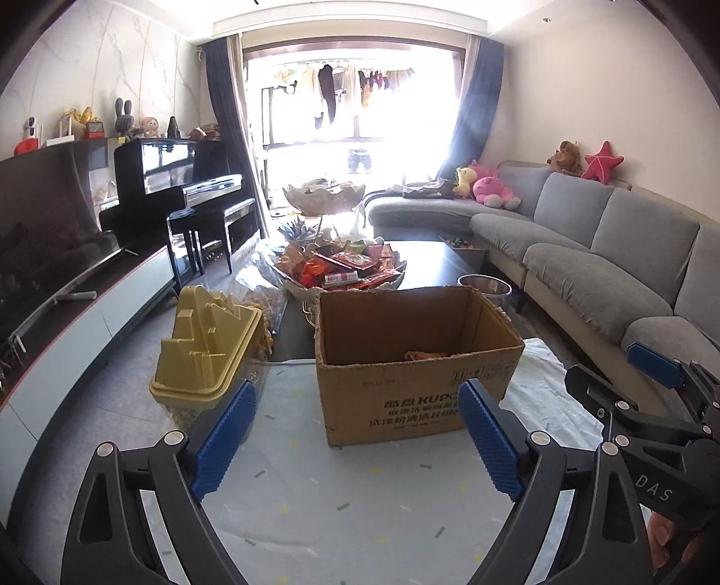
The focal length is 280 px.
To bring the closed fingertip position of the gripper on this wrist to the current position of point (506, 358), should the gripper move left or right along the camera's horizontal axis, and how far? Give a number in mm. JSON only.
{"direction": "right", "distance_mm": 166}

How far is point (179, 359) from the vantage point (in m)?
0.267

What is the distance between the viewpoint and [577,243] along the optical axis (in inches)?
50.40

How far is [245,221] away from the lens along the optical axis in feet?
7.551

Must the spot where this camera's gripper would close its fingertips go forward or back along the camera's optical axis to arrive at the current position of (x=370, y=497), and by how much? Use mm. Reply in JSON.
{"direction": "forward", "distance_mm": 133}

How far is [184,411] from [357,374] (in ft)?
0.755

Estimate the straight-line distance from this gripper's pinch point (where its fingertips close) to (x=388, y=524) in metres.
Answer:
0.230

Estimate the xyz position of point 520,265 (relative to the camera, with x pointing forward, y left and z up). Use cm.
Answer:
(126.8, -86.5, 21.5)

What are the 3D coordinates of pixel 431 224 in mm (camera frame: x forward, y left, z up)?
(1851, -532, 579)

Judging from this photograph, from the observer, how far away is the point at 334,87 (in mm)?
2428

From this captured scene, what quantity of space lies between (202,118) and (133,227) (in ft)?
5.494

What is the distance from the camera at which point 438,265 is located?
0.879 metres

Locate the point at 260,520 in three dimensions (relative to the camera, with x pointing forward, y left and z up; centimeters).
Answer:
(22.9, 10.8, -24.2)

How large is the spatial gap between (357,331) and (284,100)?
4.079m

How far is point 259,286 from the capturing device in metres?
0.546

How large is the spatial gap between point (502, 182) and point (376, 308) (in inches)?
99.90

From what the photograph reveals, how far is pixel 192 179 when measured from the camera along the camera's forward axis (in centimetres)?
185.6

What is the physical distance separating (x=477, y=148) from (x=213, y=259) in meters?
2.767

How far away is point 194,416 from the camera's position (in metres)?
0.285

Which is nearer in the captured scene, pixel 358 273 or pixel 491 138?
pixel 358 273

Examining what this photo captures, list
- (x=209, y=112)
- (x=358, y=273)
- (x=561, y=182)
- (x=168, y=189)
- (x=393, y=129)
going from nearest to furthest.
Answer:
(x=358, y=273)
(x=168, y=189)
(x=561, y=182)
(x=209, y=112)
(x=393, y=129)

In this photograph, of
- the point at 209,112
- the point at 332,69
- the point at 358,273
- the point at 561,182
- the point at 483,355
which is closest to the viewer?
the point at 483,355

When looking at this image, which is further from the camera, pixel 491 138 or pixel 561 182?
pixel 491 138

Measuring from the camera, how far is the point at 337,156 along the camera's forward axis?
379.9 cm

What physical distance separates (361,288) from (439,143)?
3.448 meters

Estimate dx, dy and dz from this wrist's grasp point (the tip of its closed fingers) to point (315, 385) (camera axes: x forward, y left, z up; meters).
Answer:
(0.298, 0.066, -0.093)

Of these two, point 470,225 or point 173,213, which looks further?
point 470,225
